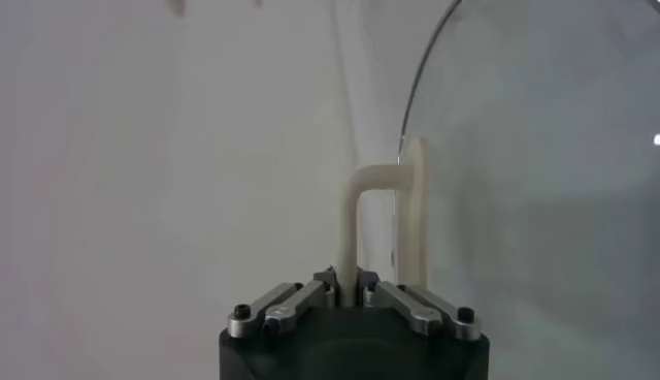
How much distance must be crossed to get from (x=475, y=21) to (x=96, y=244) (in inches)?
22.72

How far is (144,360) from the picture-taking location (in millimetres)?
517

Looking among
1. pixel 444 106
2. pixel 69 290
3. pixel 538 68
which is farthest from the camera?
pixel 69 290

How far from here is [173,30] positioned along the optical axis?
0.555 metres

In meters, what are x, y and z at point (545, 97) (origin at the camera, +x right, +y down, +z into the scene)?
(0.117, -0.053, 0.183)

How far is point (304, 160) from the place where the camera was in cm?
55.6

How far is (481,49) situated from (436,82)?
0.065 m

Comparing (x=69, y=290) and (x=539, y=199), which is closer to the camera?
(x=539, y=199)

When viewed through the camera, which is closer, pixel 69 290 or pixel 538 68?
pixel 538 68

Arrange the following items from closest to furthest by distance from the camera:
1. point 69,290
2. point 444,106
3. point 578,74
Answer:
1. point 578,74
2. point 444,106
3. point 69,290

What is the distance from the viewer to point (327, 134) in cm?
56.2

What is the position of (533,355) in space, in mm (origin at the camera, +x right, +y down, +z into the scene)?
(133, 104, 220)

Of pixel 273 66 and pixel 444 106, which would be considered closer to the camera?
pixel 444 106

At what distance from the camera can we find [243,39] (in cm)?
56.3

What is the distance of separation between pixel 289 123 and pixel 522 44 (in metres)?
0.407

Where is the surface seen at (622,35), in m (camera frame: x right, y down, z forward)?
(0.121, -0.066, 0.140)

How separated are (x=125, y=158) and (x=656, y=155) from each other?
0.604 meters

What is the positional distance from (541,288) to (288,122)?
0.441 meters

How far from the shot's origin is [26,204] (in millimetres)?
516

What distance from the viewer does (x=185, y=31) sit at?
55.6 cm

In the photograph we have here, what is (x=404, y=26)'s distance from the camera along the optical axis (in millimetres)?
343

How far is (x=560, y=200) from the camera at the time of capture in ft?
0.599

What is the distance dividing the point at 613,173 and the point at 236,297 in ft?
1.641
